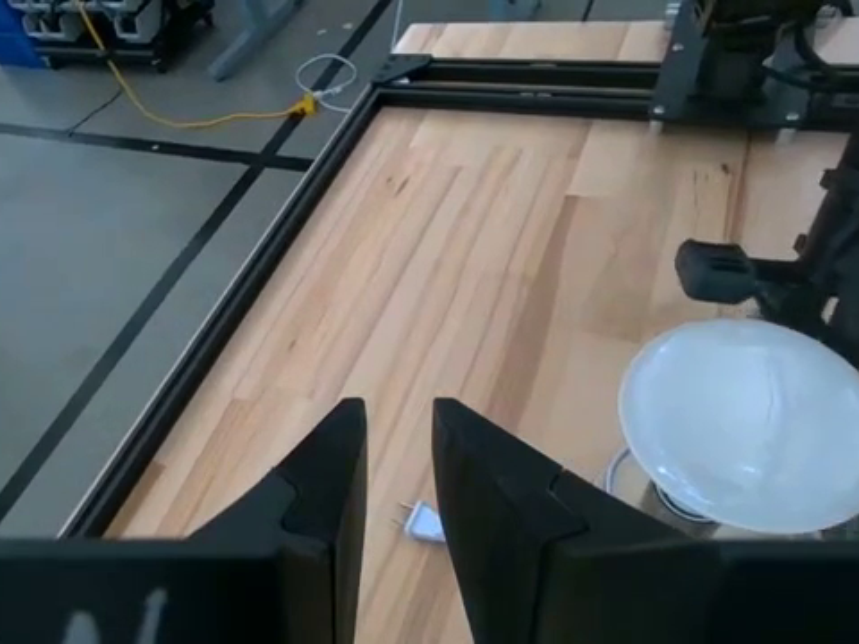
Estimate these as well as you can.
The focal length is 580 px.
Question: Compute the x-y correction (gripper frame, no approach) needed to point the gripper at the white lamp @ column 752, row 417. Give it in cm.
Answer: 14.9 cm right, then 5.6 cm down

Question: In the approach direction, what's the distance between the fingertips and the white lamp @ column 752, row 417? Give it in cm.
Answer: about 10.6 cm

